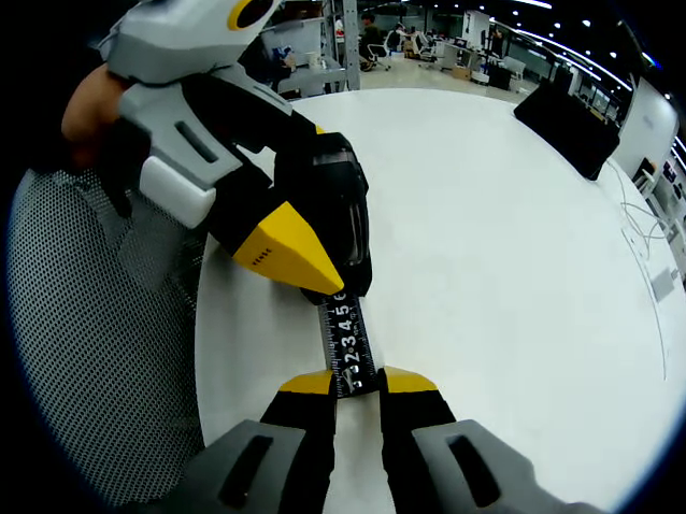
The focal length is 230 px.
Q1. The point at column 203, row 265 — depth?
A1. 0.178 m

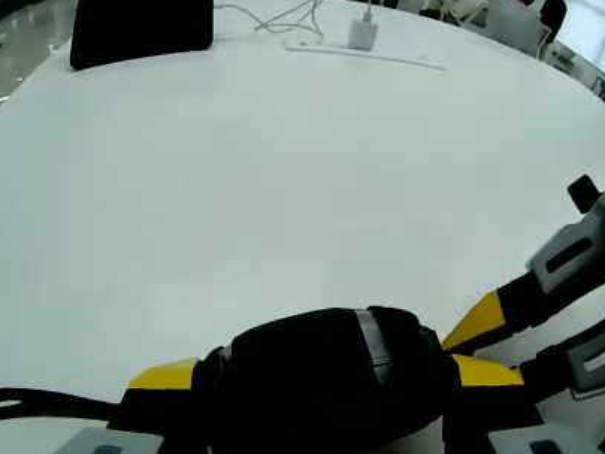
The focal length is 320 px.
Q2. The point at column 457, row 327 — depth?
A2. 0.155 m

